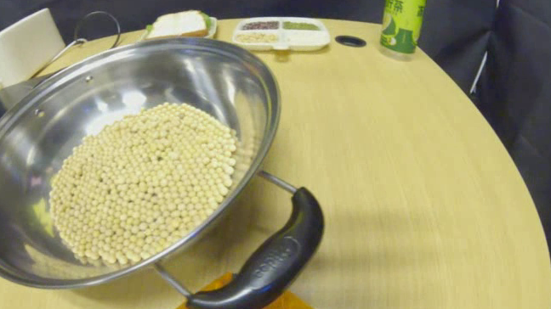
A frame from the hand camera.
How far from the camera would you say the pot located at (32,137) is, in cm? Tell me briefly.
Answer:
From where the picture was taken, the pot located at (32,137) is about 21.0 centimeters away.
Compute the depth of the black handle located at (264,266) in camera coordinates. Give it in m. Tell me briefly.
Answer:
The distance between the lens and the black handle located at (264,266) is 0.100 meters.
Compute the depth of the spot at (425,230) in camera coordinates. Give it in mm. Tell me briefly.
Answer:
The distance from the camera to the spot at (425,230) is 183 millimeters.
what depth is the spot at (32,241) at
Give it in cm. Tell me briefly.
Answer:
The z-distance from the camera to the spot at (32,241) is 14.3 centimeters.
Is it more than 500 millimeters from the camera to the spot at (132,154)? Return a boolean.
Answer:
False
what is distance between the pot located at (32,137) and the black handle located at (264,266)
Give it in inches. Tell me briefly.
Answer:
From the pot located at (32,137) to the black handle located at (264,266) it is 11.4 inches.
